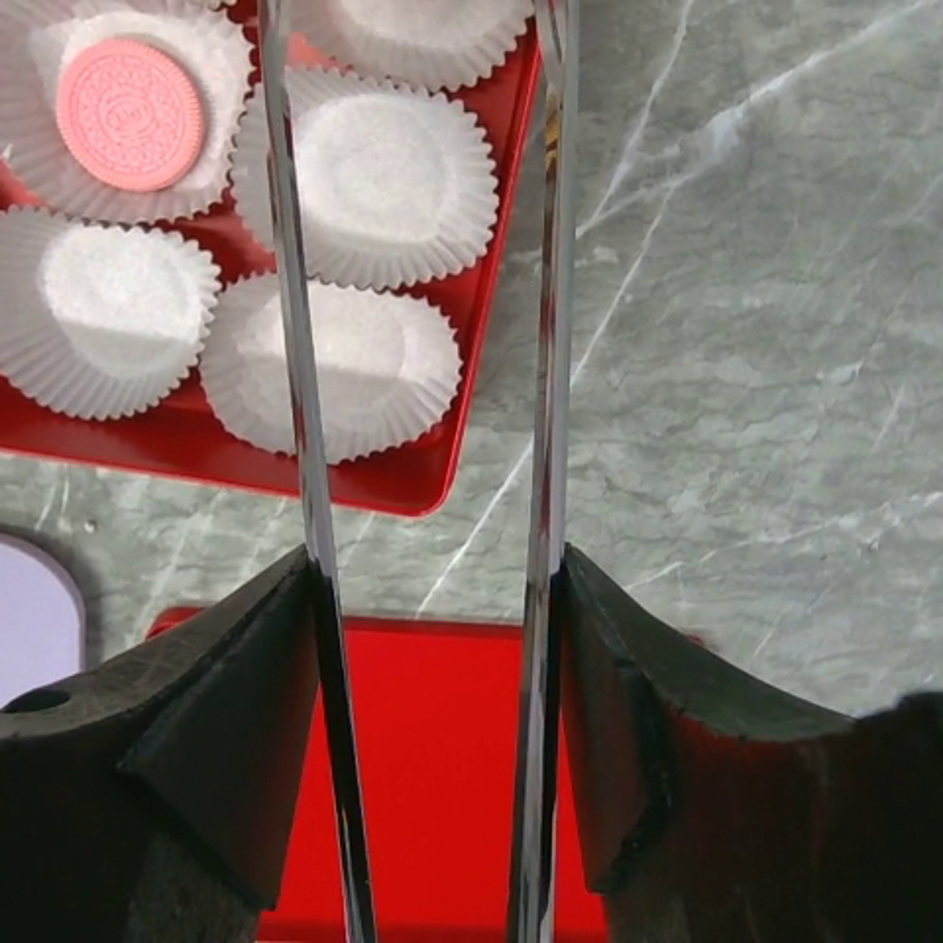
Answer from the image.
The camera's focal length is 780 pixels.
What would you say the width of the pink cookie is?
47 millimetres
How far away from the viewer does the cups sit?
249 millimetres
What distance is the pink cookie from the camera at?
243 millimetres
